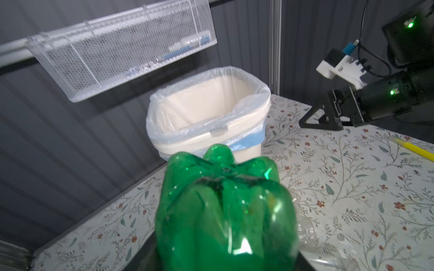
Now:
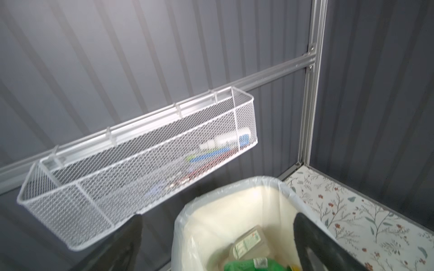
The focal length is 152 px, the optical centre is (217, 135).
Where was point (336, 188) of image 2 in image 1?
[296, 104]
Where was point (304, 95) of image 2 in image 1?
[270, 21]
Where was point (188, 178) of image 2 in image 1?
[158, 63]
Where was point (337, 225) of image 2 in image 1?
[291, 126]
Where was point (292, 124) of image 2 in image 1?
[261, 51]
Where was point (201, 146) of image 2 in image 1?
[170, 48]
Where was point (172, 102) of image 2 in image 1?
[140, 6]
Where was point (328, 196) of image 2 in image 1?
[288, 110]
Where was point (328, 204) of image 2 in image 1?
[287, 115]
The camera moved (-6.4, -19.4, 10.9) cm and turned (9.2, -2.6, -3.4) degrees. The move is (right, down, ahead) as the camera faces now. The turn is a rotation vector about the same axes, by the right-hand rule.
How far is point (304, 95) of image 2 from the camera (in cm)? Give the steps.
In image 1: (270, 21)
Lens distortion: small, but non-square pixels can throw off triangulation
Depth by eye ≈ 62.2 cm
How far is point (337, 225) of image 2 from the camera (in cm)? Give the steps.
In image 1: (291, 126)
Lens distortion: small, but non-square pixels can throw off triangulation
Depth by eye ≈ 49.8 cm
